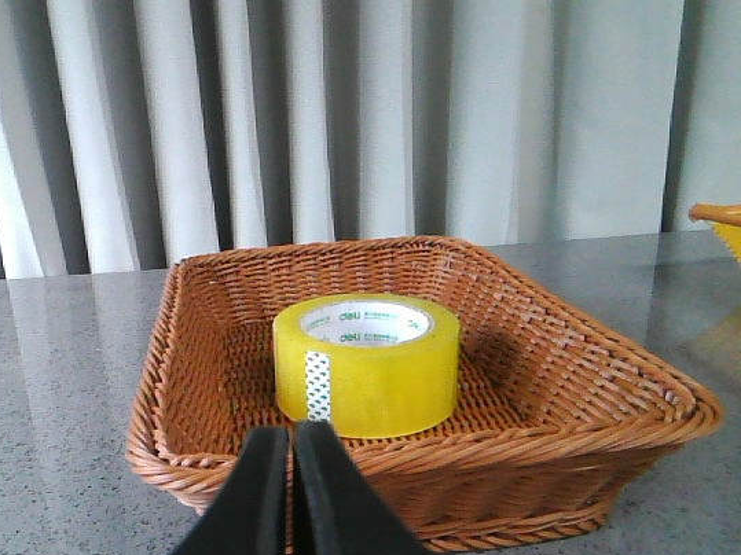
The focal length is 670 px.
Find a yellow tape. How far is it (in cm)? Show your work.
Location: (366, 363)
Edges: (274, 366), (458, 366)
Span in the image = 458 - 274 = 184 px
Actual span ≈ 10.3 cm
Distance from the camera = focal length × actual span / span in the image = 670 × 10.3 / 184 = 37.5 cm
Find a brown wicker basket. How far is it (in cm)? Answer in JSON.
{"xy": [205, 469], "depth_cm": 24.2}
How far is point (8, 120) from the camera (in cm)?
69.1
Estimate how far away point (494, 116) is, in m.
0.72
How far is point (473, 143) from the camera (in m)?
0.73
